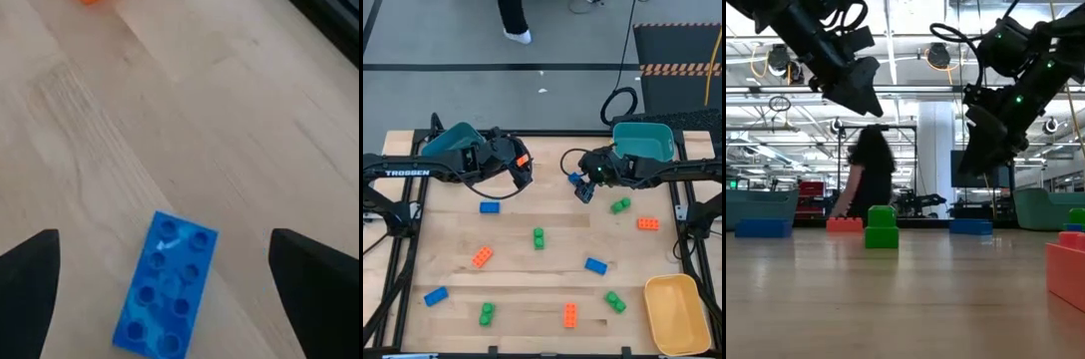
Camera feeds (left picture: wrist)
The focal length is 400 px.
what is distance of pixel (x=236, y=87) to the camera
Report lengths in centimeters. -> ~25.3 cm
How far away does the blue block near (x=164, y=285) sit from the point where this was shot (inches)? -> ~7.1 in
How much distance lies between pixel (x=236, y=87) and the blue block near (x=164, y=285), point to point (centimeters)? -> ~13.5 cm
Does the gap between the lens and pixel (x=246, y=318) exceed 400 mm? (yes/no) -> no
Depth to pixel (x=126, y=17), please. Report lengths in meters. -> ~0.262 m
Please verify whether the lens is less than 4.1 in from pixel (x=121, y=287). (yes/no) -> no
